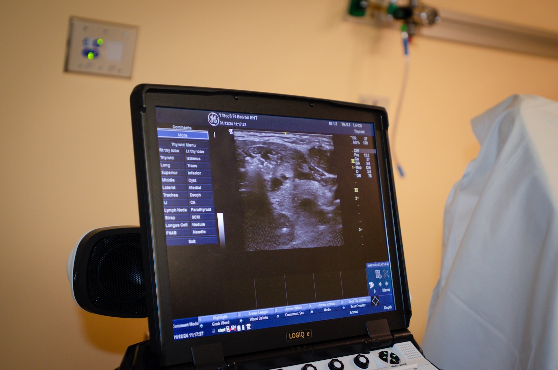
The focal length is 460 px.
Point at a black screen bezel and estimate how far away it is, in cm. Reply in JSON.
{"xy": [157, 235], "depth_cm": 46.7}
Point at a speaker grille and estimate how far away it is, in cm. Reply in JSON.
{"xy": [117, 274], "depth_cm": 50.8}
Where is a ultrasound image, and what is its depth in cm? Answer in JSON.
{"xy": [287, 190], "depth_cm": 53.5}
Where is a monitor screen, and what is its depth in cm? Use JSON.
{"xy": [269, 221], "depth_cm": 51.8}
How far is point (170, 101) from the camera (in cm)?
50.1
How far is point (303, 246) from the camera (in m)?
0.529
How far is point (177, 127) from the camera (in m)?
0.500
